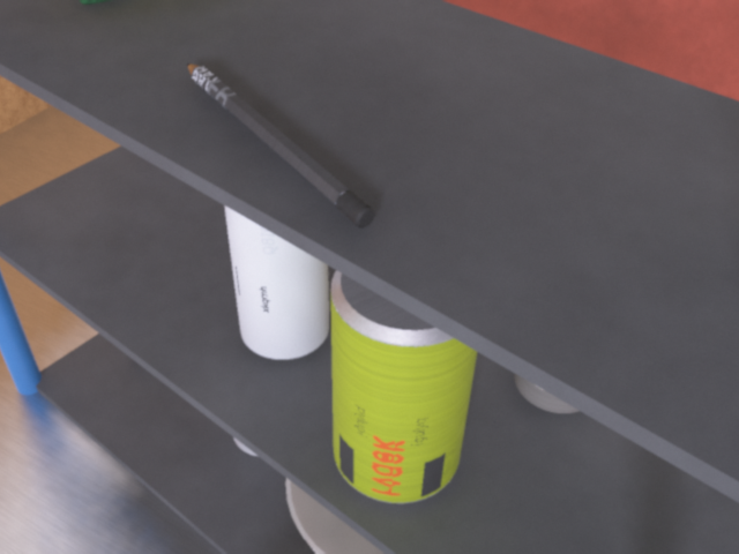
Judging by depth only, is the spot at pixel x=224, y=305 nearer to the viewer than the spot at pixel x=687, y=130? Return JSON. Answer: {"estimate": false}
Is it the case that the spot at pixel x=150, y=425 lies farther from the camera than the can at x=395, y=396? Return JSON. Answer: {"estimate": true}
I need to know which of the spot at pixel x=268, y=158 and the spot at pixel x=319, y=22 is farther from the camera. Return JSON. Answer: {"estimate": "spot at pixel x=319, y=22"}
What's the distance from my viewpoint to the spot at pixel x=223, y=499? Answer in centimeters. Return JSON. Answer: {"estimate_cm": 58.0}
